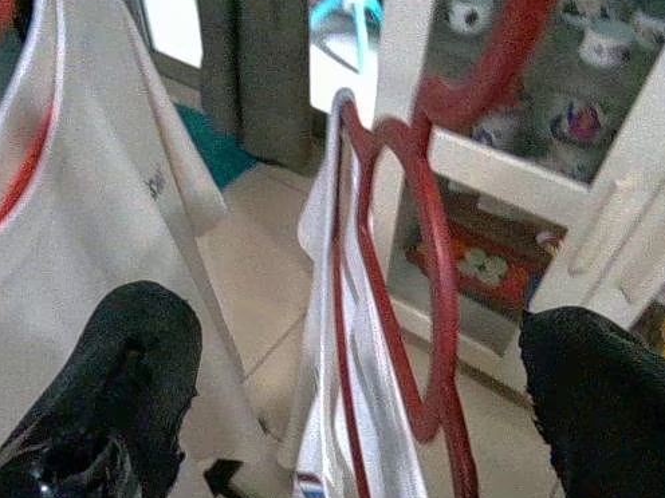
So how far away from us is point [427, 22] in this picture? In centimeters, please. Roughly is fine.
64 cm
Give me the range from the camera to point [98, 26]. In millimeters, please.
325 mm
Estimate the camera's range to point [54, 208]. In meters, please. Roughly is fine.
0.27 m
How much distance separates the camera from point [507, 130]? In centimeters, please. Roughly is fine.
77 cm
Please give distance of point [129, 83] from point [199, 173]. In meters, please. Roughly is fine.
0.11 m
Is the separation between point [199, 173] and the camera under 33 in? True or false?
true
